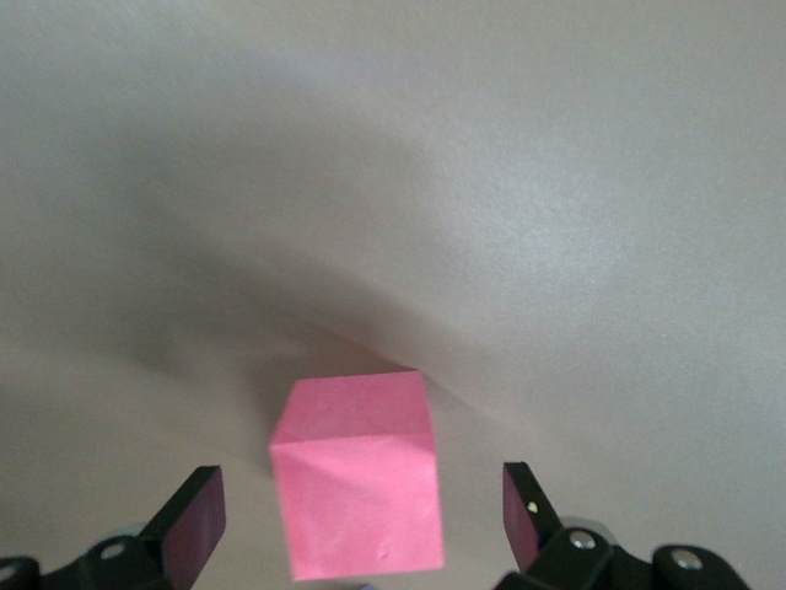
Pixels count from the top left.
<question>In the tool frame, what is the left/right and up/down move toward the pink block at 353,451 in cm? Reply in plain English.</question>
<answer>0.5 centimetres left and 0.2 centimetres up to line up with the pink block at 353,451.</answer>
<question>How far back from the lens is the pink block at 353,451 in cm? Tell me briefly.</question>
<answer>Somewhere near 17.3 centimetres.</answer>
